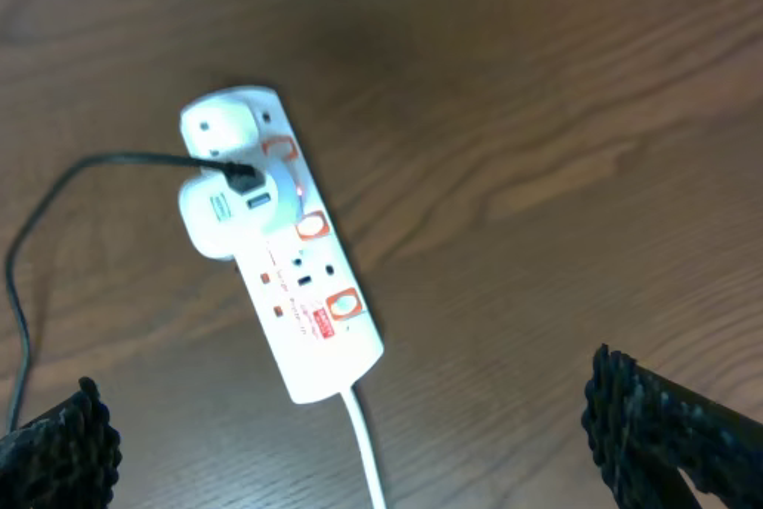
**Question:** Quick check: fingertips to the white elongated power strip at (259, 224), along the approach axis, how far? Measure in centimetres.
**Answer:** approx. 18.3 centimetres

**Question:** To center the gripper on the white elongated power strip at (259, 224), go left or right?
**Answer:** left

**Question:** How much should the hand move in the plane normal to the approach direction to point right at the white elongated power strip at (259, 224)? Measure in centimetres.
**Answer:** 4.3 centimetres left, 3.4 centimetres down

